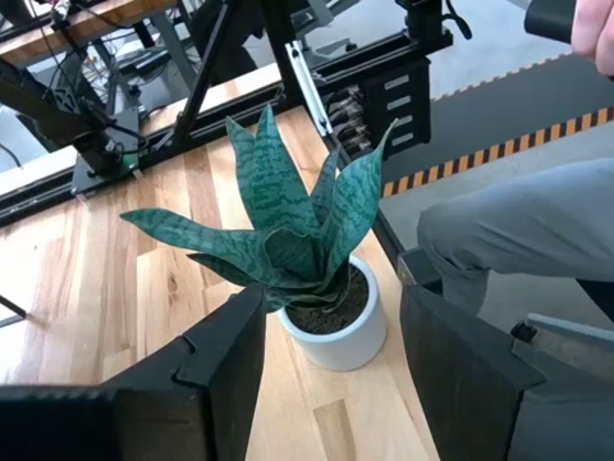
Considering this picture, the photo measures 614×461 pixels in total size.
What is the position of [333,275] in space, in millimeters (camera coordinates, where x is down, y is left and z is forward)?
(34, -20, 312)

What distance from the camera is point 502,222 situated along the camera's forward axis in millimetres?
776

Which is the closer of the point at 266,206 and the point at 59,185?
the point at 266,206

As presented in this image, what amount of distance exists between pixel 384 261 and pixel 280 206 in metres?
0.207

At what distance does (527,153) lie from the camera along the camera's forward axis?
5.740 feet

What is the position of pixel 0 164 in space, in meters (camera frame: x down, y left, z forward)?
(-0.453, 2.111, 2.816)

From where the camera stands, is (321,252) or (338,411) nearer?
(321,252)

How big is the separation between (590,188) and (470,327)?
789 mm

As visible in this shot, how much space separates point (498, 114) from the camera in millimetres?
1938

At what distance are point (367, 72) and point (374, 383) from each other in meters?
0.546

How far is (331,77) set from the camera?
2.451 feet

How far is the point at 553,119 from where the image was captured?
1830 mm

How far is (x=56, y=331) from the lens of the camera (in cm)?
54.5

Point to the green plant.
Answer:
(289, 224)

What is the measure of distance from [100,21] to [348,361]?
1596 millimetres

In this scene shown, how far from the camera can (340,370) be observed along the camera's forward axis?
0.411m

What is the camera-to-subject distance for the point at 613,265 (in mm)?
703

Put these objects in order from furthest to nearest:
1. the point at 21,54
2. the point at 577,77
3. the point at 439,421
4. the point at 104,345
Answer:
the point at 577,77 → the point at 21,54 → the point at 104,345 → the point at 439,421
